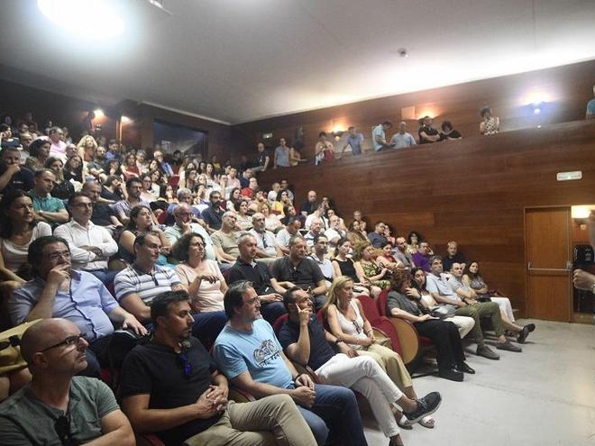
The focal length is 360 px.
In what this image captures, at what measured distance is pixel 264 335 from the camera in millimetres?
2269

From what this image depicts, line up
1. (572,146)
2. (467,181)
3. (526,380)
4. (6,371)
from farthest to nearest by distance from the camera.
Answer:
(467,181)
(572,146)
(526,380)
(6,371)

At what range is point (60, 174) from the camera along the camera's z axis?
4.15 meters

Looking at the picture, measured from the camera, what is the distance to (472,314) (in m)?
4.19

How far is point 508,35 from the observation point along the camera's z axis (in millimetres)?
5881

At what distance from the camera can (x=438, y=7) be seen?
521cm

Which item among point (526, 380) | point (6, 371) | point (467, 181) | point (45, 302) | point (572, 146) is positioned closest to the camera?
point (6, 371)

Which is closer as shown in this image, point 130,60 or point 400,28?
point 400,28

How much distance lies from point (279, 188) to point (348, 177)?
1549 millimetres

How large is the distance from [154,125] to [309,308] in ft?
28.6

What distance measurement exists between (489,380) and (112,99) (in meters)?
9.59

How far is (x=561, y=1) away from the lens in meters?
5.01

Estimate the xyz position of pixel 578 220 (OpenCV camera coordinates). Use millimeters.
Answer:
(1954, -18, 2400)

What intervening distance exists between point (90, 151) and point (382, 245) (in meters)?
5.34

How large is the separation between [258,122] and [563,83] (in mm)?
7332

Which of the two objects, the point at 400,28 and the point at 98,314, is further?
the point at 400,28

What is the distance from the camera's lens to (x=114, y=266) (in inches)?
122

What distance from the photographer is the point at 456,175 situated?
6.27 metres

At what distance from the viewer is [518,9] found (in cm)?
521

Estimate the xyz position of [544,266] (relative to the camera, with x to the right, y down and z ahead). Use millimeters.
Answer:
(3904, 683, 5470)

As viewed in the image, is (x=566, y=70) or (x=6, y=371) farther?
(x=566, y=70)

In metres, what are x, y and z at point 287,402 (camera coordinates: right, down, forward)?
(-0.05, 0.87, 1.76)

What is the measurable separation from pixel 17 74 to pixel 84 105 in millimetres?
1364
